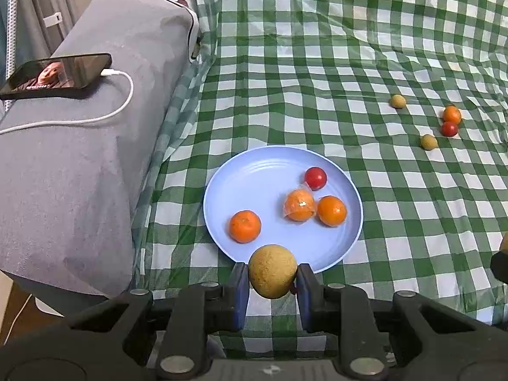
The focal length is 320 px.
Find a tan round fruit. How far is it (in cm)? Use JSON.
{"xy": [272, 264], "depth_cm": 13.7}
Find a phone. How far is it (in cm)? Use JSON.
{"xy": [64, 76], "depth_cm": 30.6}
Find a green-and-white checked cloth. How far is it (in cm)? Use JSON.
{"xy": [329, 9], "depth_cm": 63.2}
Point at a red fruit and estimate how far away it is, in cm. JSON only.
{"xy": [315, 178], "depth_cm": 42.7}
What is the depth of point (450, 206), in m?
0.43
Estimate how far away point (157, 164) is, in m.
0.42
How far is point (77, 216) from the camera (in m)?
0.26
